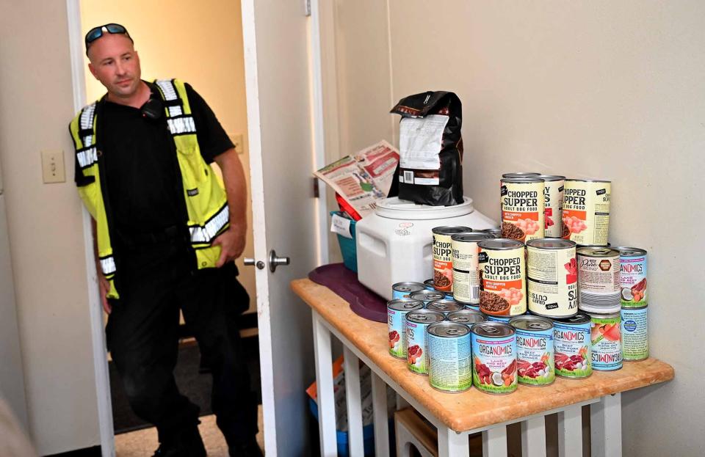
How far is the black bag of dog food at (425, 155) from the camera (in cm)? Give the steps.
Edge pixels: (429, 90), (429, 205)
True size ~ 24.9 cm
Apparent size = 205 - 90 = 115 px
Focal length ~ 600 px
Depth = focal length * true size / apparent size = 600 * 24.9 / 115 = 129.9 cm
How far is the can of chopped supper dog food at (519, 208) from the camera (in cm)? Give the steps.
Edge pixels: (524, 173), (524, 242)
True size ~ 12.6 cm
Apparent size = 242 - 173 = 69 px
Depth = focal length * true size / apparent size = 600 * 12.6 / 69 = 109.6 cm
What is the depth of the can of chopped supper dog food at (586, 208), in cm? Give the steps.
Edge pixels: (586, 178), (586, 246)
True size ~ 11.7 cm
Apparent size = 246 - 178 = 68 px
Depth = focal length * true size / apparent size = 600 * 11.7 / 68 = 103.2 cm
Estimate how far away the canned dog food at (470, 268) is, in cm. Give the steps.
Edge pixels: (475, 231), (458, 302)
True size ~ 12.9 cm
Apparent size = sqrt((475 - 458)**2 + (302 - 231)**2) = 73 px
Depth = focal length * true size / apparent size = 600 * 12.9 / 73 = 106.0 cm
